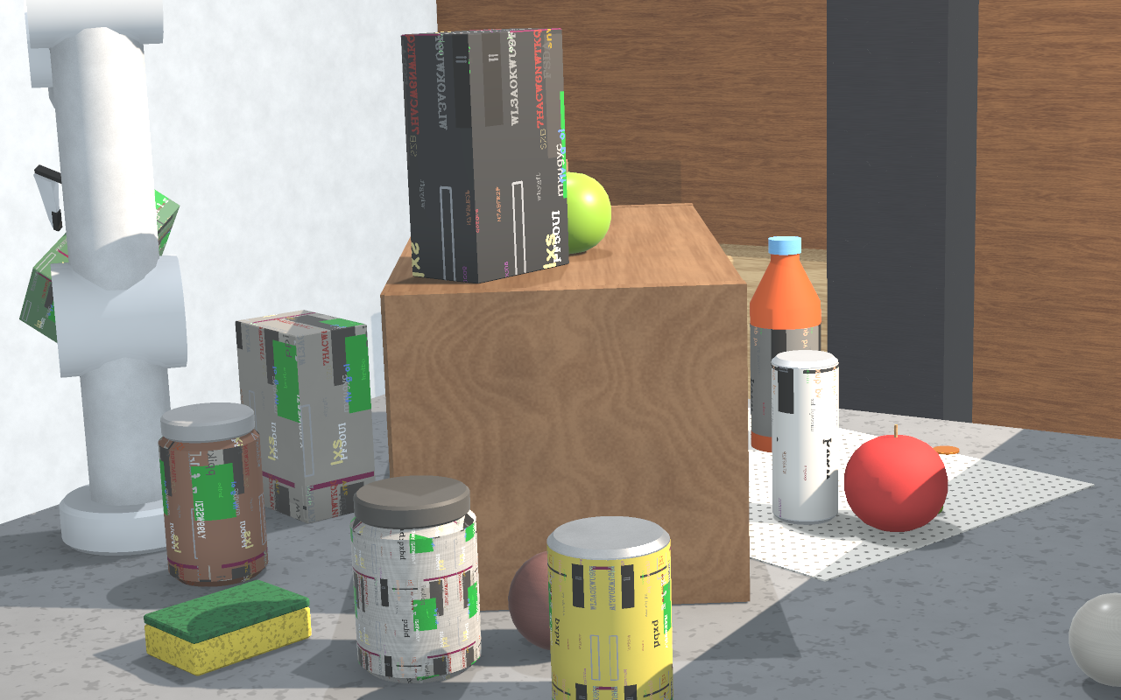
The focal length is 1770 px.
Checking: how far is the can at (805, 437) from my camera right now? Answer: About 1.40 m
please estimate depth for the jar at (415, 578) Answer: About 1.11 m
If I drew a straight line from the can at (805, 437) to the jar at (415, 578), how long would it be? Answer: About 0.42 m
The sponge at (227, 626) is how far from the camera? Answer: About 1.16 m
